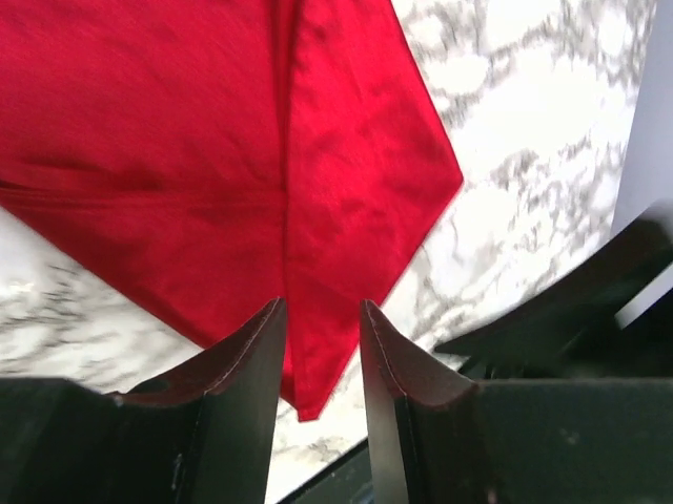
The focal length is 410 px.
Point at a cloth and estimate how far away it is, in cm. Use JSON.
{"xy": [227, 156], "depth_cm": 20.8}
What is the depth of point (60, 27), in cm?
15.2
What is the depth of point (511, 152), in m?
0.397
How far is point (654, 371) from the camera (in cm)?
17.1
